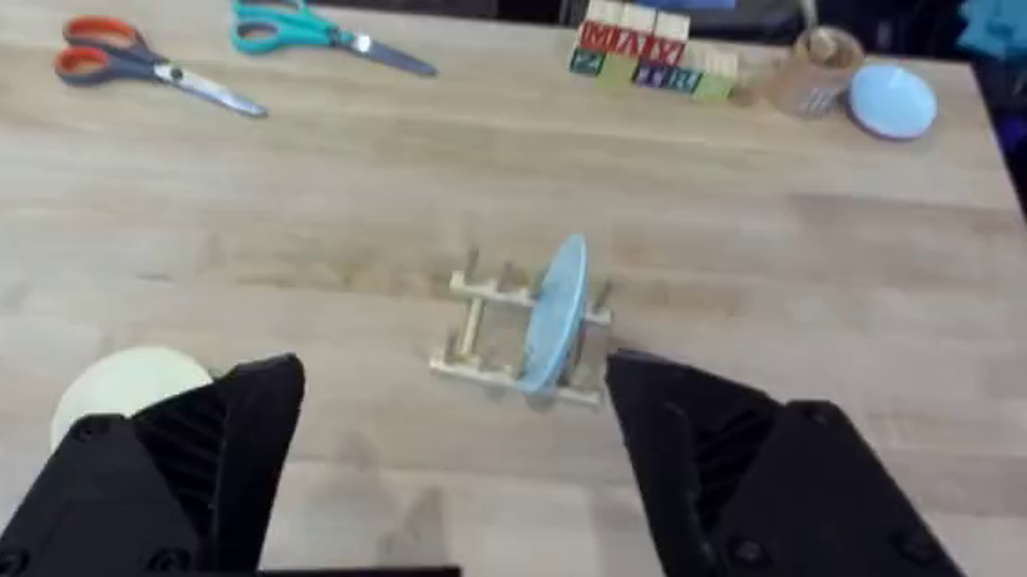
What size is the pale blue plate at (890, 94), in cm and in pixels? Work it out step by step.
True span ≈ 8.1 cm
Opposite edges: (850, 101), (936, 101)
Span in pixels = 936 - 850 = 86 px
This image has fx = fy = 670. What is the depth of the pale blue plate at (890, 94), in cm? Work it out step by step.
Depth = focal length × true span / span in pixels = 670 × 8.1 / 86 = 63.1 cm
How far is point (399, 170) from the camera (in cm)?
58.2
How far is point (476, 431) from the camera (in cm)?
48.8
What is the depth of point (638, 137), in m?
0.61
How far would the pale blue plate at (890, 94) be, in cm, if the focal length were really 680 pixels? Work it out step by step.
Depth = focal length × true span / span in pixels = 680 × 8.1 / 86 = 64.0 cm
